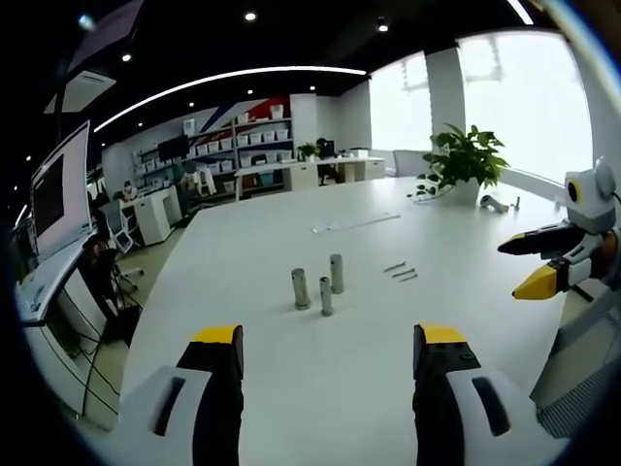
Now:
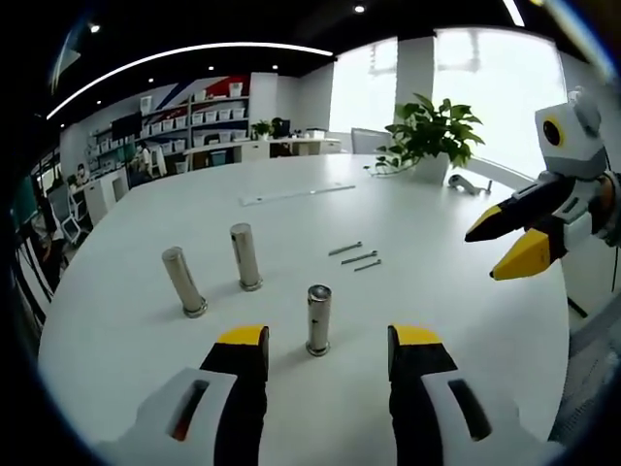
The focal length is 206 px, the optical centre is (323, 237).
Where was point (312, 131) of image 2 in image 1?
[356, 150]
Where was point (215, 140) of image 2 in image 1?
[262, 160]
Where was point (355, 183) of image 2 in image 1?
[400, 213]
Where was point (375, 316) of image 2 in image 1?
[412, 307]
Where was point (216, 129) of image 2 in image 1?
[262, 150]
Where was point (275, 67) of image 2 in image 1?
[312, 88]
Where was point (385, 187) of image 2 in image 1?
[426, 214]
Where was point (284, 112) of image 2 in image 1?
[327, 131]
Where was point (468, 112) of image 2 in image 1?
[492, 137]
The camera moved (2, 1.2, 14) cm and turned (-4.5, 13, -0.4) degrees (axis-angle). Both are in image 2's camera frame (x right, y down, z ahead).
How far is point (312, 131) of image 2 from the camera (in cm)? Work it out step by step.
Same point in image 1: (356, 150)
Lens distortion: too large to triangulate
Depth by eye ≈ 355.8 cm
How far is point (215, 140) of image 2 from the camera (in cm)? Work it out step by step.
Same point in image 1: (262, 160)
Lens distortion: too large to triangulate
Depth by eye ≈ 398.7 cm
